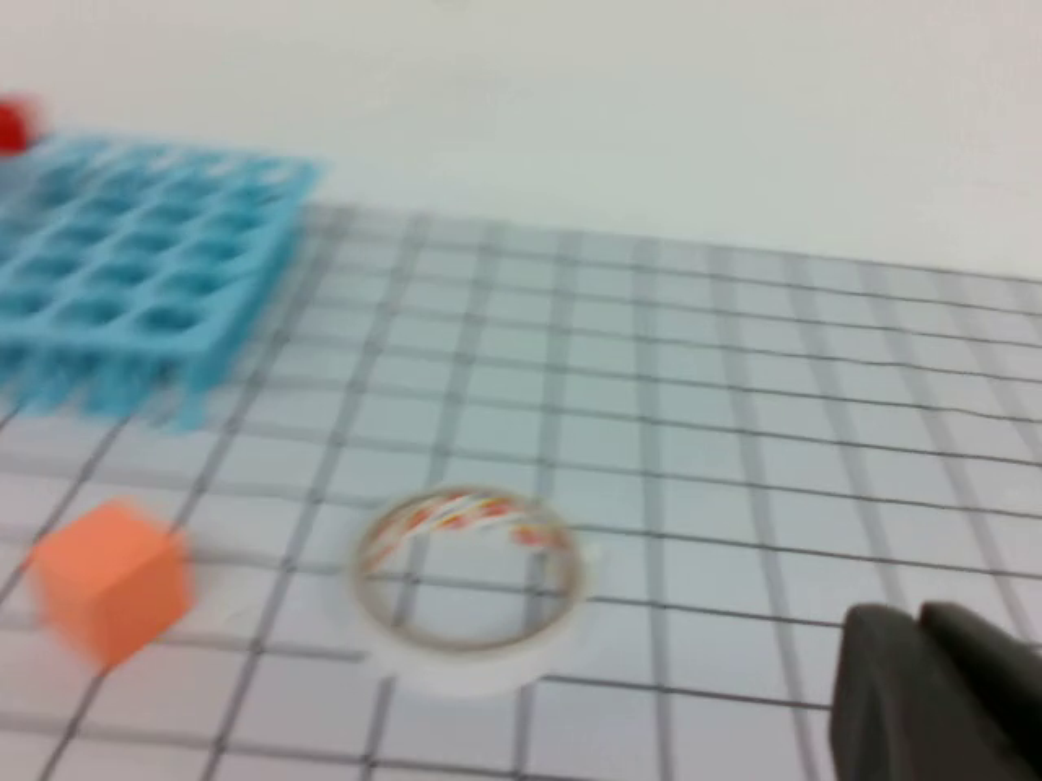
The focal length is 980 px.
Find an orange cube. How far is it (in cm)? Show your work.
Location: (108, 576)
Opposite edges: (49, 626), (172, 532)
Apparent span = √((172 − 49)² + (626 − 532)²) = 155 px
Actual span ≈ 5.3 cm
Distance = focal length × actual span / apparent span = 980 × 5.3 / 155 = 33.5 cm
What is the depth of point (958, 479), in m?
0.470
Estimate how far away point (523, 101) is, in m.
0.595
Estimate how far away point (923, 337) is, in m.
0.573
